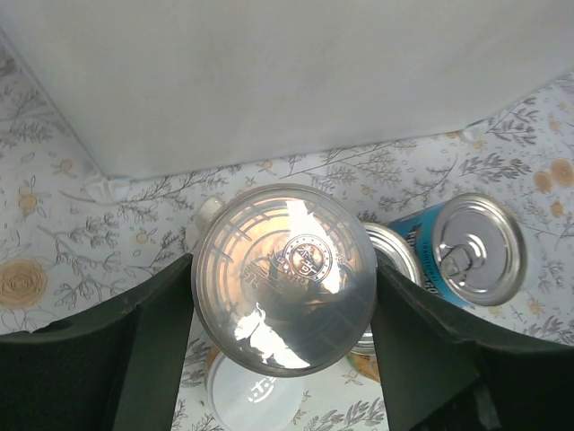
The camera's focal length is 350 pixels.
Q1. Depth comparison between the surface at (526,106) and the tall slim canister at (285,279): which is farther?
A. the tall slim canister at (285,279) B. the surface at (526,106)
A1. B. the surface at (526,106)

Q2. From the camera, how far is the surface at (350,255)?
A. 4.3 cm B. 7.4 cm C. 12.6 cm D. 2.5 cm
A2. C. 12.6 cm

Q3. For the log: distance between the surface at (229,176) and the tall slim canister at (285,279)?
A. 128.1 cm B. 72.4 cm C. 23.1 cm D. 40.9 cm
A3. C. 23.1 cm

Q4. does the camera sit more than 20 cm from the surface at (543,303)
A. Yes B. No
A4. A. Yes

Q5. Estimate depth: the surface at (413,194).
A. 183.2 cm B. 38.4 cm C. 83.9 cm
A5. B. 38.4 cm

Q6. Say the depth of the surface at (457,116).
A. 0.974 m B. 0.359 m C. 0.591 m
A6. B. 0.359 m

